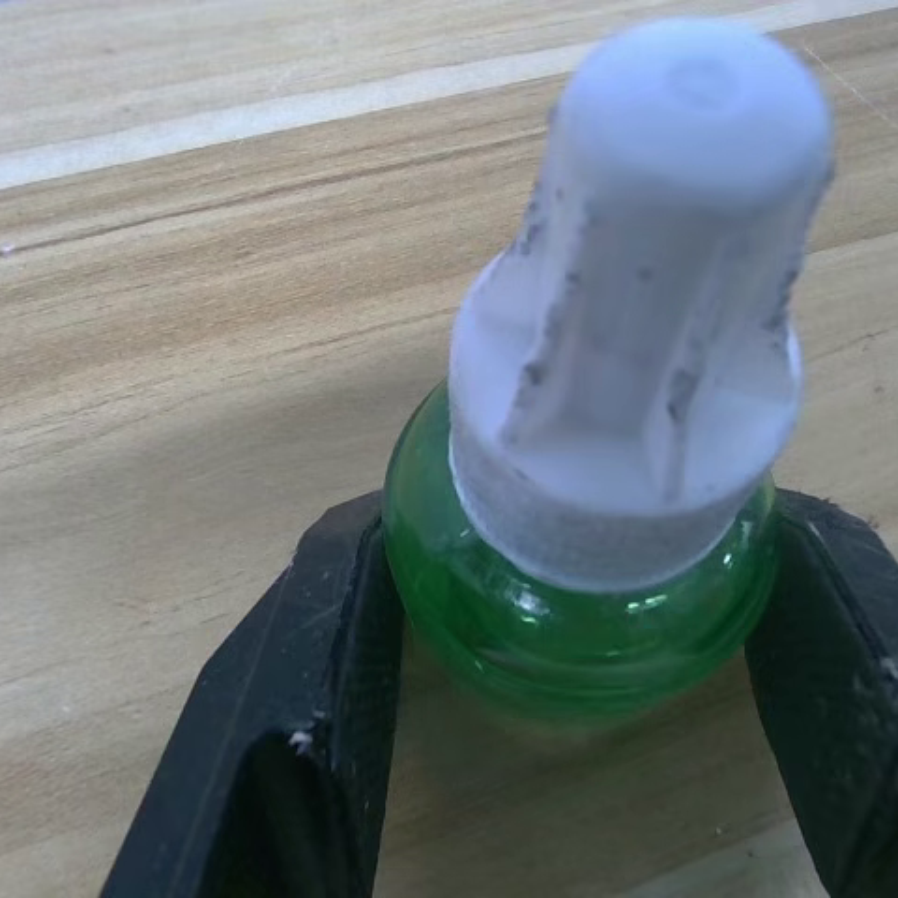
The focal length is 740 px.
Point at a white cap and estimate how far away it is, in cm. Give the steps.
Position in the image: (582, 459)
Edge pixels: (477, 282), (789, 324)
Size in the image = sqrt((789 - 477)^2 + (324 - 282)^2) = 315 px
Real size: about 2.5 cm
Depth = focal length * real size / size in the image = 740 * 2.5 / 315 = 5.9 cm
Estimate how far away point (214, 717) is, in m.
0.06
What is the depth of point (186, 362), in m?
0.12
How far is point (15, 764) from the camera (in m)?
0.09
